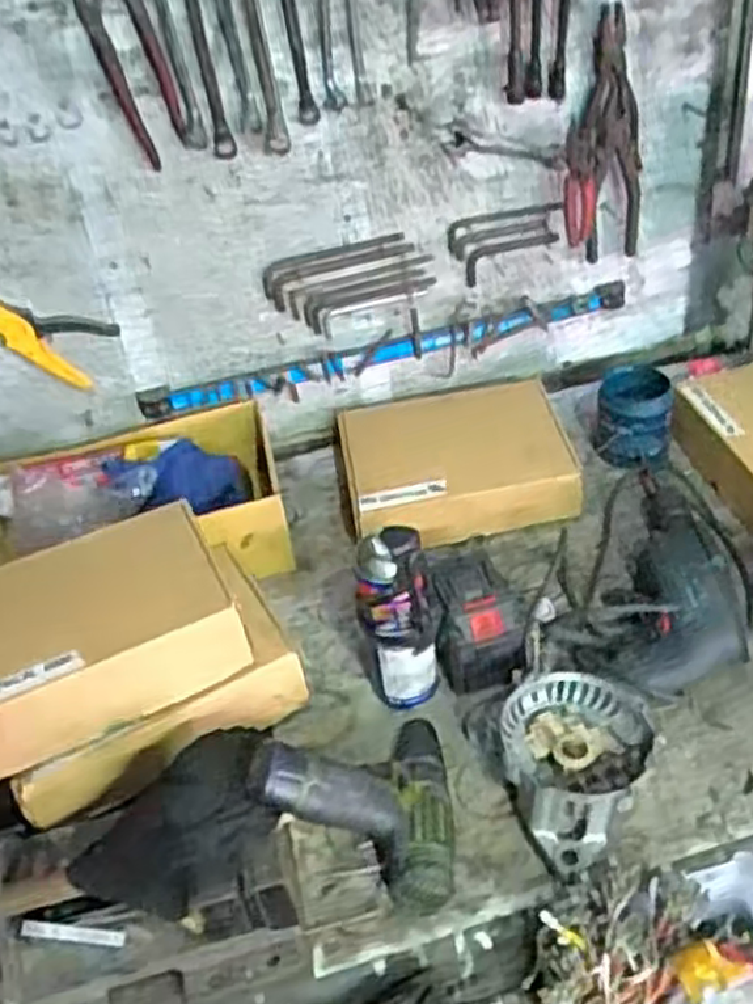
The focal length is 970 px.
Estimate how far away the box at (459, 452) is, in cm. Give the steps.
Edges: (343, 491), (574, 447)
Physical span across the line of sight ≈ 29.3 cm
Span in pixels = √((574 - 343)² + (491 - 447)²) = 235 px
Depth = focal length · physical span / span in pixels = 970 · 29.3 / 235 = 120.9 cm
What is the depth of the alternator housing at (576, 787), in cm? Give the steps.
Edges: (565, 671), (565, 878)
Physical span across the line of sight ≈ 18.7 cm
Span in pixels = 878 - 671 = 207 px
Depth = focal length · physical span / span in pixels = 970 · 18.7 / 207 = 87.6 cm
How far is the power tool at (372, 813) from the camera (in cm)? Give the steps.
Edges: (251, 790), (449, 790)
Physical span across the line of sight ≈ 16.7 cm
Span in pixels = 449 - 251 = 198 px
Depth = focal length · physical span / span in pixels = 970 · 16.7 / 198 = 81.8 cm
